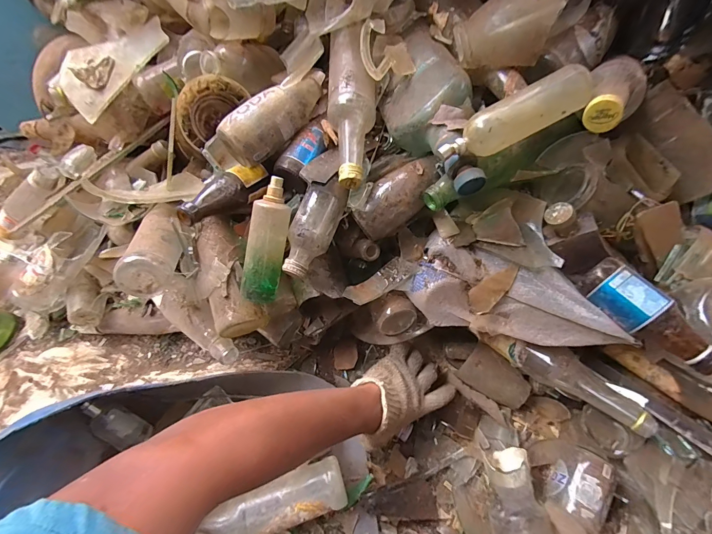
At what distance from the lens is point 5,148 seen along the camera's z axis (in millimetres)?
956

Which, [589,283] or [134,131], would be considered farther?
[134,131]

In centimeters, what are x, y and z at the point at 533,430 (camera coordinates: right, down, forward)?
(27.1, 24.9, 51.2)

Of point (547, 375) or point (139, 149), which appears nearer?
point (547, 375)

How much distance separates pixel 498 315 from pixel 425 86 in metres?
0.297

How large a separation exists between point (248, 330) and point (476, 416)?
14.17 inches

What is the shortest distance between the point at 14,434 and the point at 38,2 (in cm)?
83.2

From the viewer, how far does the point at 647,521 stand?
0.426m

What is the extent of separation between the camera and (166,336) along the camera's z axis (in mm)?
609

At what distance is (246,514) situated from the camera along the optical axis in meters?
0.401

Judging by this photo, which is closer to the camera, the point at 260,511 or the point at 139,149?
the point at 260,511

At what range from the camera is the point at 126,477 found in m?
0.199

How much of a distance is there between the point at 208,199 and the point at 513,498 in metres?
0.514

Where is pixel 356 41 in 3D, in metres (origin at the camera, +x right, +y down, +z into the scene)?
(0.000, -0.277, 0.412)

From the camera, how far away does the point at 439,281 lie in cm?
42.0

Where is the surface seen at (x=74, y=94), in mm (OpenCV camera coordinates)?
(-420, -258, 499)

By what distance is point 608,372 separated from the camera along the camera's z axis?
478mm

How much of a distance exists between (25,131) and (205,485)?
0.802 metres

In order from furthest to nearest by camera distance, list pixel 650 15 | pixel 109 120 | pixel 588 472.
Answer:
1. pixel 109 120
2. pixel 588 472
3. pixel 650 15

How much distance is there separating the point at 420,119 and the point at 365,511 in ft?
1.651

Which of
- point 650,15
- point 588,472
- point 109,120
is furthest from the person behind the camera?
point 109,120

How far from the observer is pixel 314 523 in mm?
451

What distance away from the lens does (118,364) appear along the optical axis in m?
0.592
